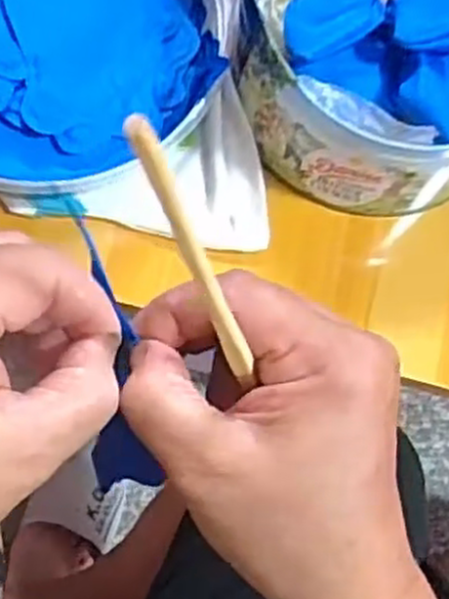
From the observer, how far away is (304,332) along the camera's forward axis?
23.7 centimetres

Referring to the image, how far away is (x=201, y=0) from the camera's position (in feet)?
1.695

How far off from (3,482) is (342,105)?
323 mm

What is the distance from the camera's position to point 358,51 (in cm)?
49.5

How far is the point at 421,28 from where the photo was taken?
47.6cm

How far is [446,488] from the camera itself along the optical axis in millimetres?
961

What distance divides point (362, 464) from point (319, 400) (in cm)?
2.4

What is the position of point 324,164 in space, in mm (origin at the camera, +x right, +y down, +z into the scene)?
(56, -75, 471)

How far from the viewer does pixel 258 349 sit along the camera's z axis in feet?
0.787

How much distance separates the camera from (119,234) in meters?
0.471

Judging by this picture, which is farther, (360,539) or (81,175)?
(81,175)

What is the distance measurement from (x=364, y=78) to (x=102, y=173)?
163mm

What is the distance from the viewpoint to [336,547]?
0.228 metres

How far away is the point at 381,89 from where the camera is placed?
1.608 ft

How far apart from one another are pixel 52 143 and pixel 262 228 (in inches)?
5.24

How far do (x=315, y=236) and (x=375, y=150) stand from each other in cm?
6.3

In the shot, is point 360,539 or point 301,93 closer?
point 360,539

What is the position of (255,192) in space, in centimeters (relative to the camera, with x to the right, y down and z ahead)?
(1.7, -6.3, 48.8)

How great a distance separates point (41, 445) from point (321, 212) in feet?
1.028

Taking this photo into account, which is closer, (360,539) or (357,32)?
(360,539)

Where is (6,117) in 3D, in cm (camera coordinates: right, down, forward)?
(-12.3, -10.0, 44.0)
